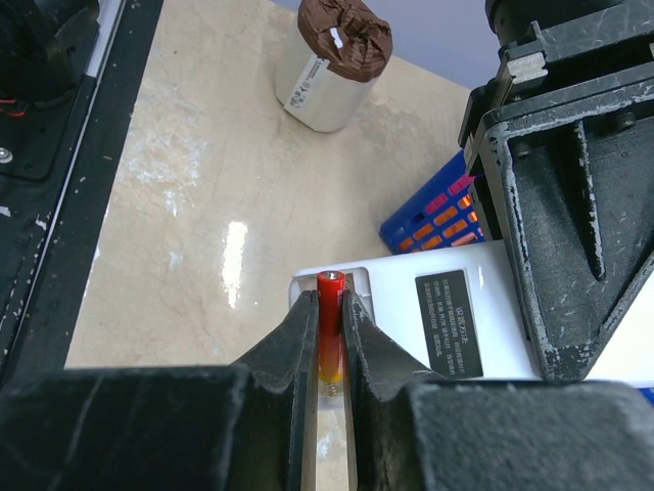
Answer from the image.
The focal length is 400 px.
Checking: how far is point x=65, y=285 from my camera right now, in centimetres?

35.1 centimetres

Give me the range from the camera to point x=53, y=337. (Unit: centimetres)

33.5 centimetres

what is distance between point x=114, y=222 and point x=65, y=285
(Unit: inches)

2.8 inches

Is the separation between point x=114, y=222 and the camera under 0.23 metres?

no

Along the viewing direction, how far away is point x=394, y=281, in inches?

5.7 inches

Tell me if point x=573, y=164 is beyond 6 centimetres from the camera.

yes

